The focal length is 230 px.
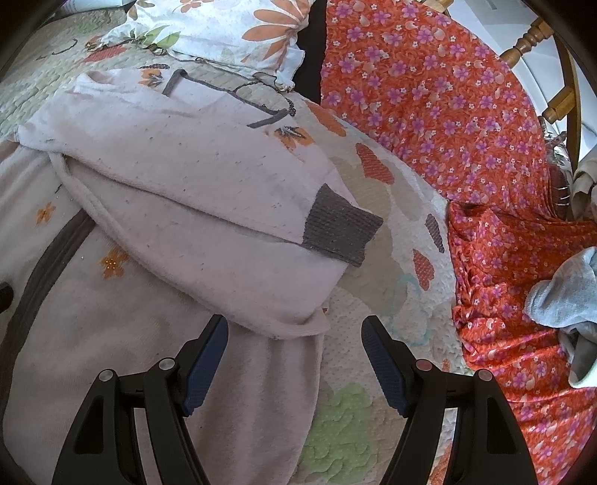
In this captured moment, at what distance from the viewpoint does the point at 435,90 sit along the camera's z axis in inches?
11.37

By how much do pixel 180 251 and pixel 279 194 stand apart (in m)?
0.093

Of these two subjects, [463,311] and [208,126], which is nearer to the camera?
[208,126]

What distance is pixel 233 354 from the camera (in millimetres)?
125

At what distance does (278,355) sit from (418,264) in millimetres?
246

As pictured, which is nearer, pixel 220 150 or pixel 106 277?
pixel 106 277

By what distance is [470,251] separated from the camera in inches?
14.16

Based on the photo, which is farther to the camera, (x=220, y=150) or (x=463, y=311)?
(x=463, y=311)

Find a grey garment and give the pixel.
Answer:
(560, 295)

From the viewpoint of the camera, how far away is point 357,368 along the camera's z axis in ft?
0.581

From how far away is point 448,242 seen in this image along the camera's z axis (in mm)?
384

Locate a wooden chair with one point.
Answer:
(561, 104)

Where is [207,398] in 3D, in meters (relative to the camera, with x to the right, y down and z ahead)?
(-0.051, 0.082, 0.107)

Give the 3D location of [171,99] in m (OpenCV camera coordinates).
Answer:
(-0.135, -0.172, 0.179)

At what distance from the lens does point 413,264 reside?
0.286 m

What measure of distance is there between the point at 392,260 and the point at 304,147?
0.559 feet

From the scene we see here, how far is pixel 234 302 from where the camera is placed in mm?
130

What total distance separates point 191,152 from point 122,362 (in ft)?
0.514

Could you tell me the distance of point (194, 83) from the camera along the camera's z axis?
221 millimetres
